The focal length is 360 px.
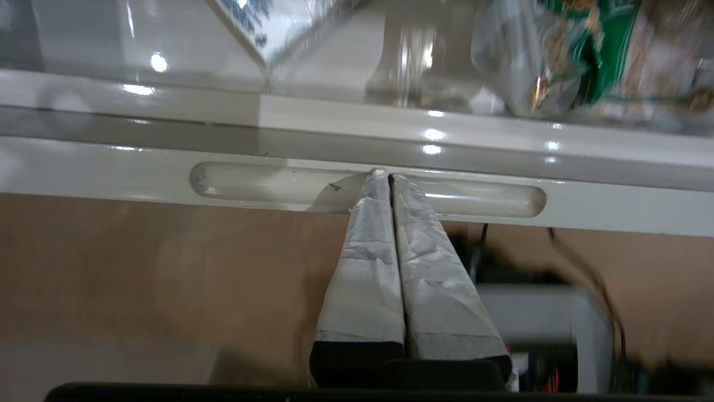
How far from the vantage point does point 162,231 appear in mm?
756

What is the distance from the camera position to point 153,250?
758mm
